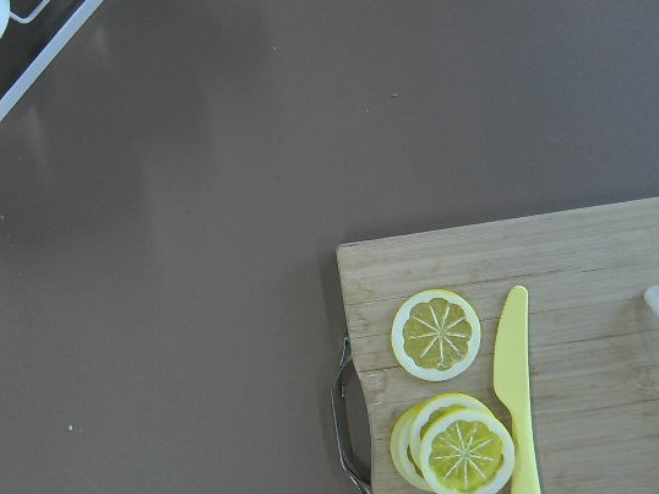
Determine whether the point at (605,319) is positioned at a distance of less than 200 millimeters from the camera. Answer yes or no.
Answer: No.
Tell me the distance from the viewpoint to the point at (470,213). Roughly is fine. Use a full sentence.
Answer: The distance from the camera to the point at (470,213) is 395 millimeters.
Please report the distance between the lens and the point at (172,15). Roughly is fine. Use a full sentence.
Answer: From the look of it, the point at (172,15) is 398 millimeters from the camera.
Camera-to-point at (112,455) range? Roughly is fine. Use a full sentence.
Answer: From the viewpoint of this photo, the point at (112,455) is 384 millimeters away.
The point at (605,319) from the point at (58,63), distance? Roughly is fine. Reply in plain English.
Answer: Straight-line distance, the point at (605,319) to the point at (58,63): 414 millimeters.
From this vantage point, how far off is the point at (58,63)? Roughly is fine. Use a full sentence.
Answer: The camera is separated from the point at (58,63) by 396 millimeters.
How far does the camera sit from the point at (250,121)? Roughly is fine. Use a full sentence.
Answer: Relative to the camera, the point at (250,121) sits at a depth of 396 millimeters.
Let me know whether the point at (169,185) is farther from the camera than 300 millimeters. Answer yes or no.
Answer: Yes.
